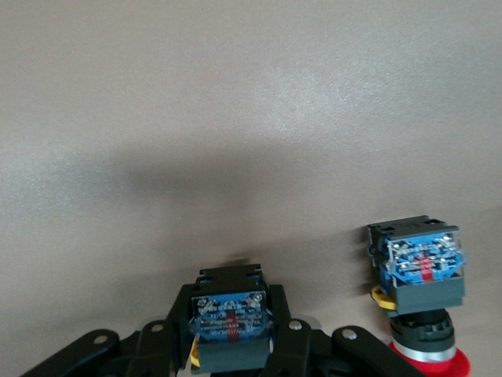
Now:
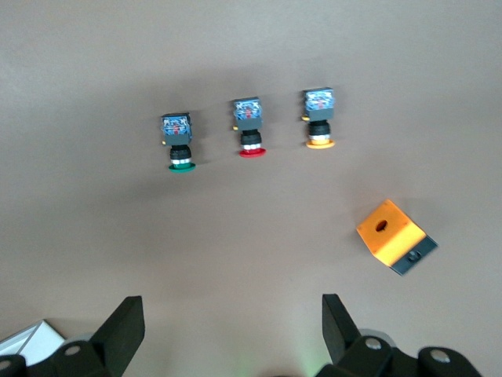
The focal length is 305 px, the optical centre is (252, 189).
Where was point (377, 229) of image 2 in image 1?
out of view
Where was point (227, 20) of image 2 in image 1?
[350, 39]
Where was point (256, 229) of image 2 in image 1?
out of view
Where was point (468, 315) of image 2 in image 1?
out of view
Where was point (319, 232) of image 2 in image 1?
out of view
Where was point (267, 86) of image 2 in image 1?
[449, 191]
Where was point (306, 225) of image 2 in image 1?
out of view
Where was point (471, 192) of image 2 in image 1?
out of view
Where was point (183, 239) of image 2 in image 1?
out of view
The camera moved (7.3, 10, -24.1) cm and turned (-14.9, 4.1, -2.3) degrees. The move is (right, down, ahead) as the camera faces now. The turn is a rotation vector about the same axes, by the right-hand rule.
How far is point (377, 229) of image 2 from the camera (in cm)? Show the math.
Match in image 1: out of view, so can't triangulate
Estimated depth ≈ 46.6 cm
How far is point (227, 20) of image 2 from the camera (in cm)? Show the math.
Match in image 1: (350, 39)
Lens distortion: small
Without the rotation = (350, 39) rotated by (14.9, -4.1, 2.3) degrees = (351, -67)
Parallax in x = 351 - 227 = 124 px
Pixels from centre = 351 - 252 = 99 px
Depth = (focal length × move right - pixels from centre × move ahead) / parallax = (305 × 7.3 - 99 × (-24.1)) / 124 = (2226.5 - (-2385.9)) / 124 = 4612.4 / 124 = 37.2 cm
